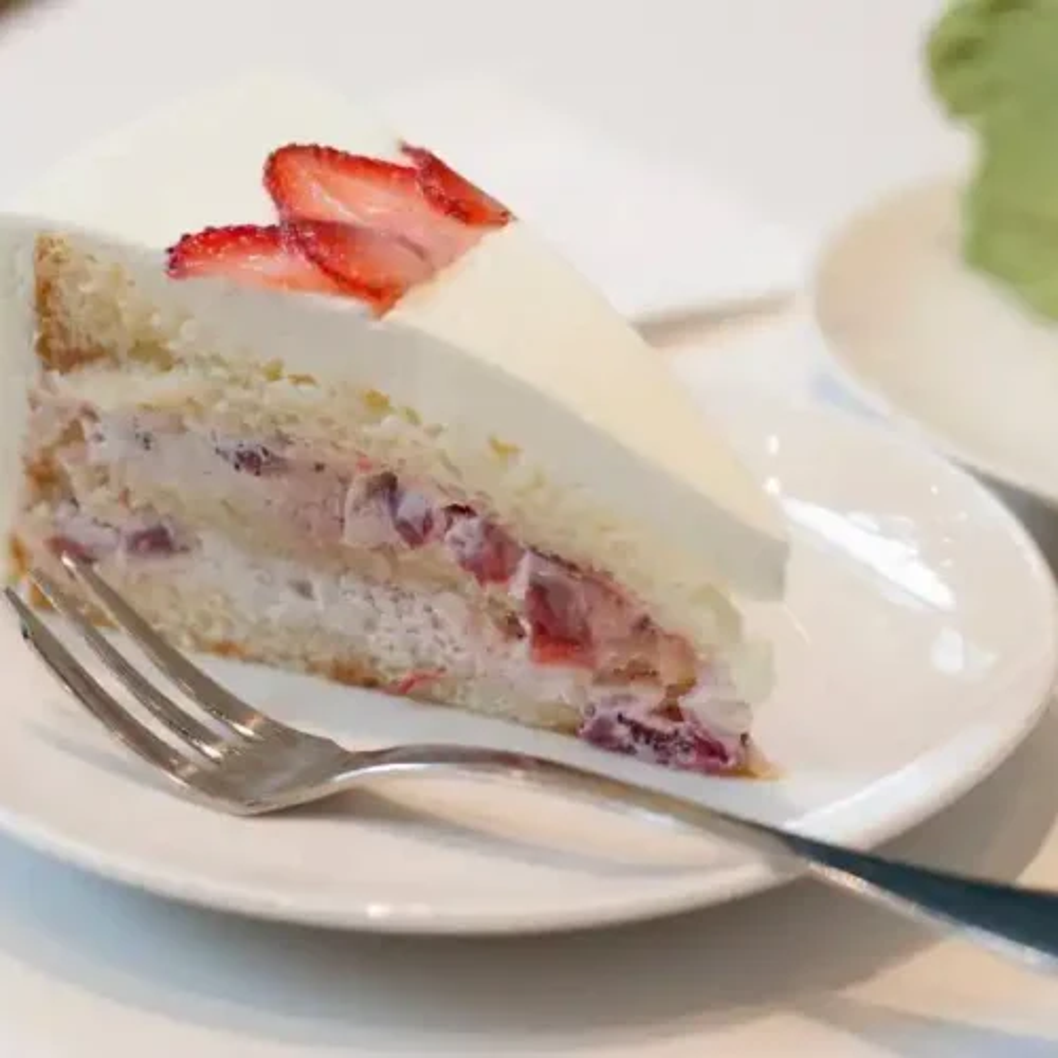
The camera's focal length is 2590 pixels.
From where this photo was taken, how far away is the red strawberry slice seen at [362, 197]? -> 0.368 meters
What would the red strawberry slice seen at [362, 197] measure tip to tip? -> 0.032 meters
